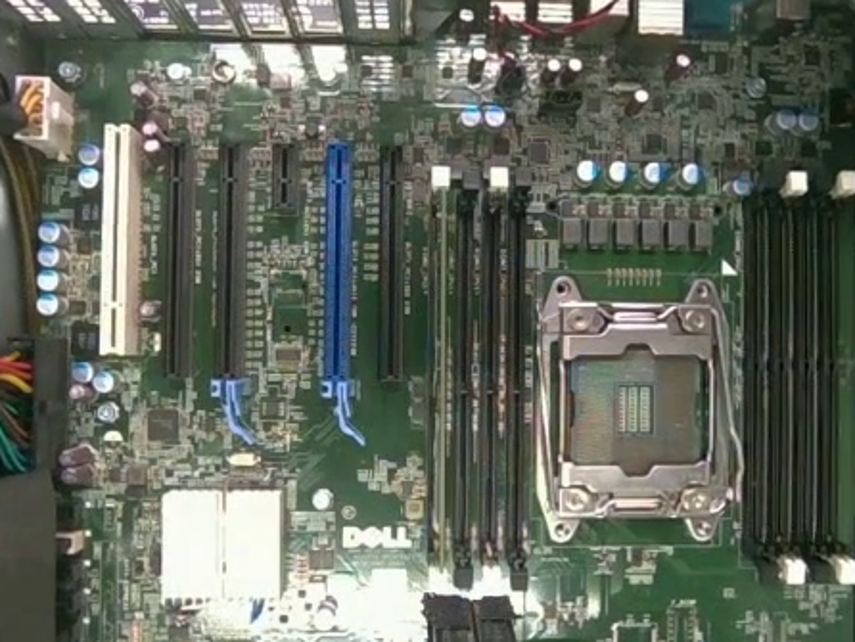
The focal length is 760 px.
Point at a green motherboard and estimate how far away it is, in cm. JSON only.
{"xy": [340, 416], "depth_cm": 28.8}
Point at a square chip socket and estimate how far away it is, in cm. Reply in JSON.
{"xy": [637, 435], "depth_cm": 29.6}
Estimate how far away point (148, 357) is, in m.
0.293
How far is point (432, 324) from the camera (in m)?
0.297
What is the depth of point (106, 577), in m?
0.290
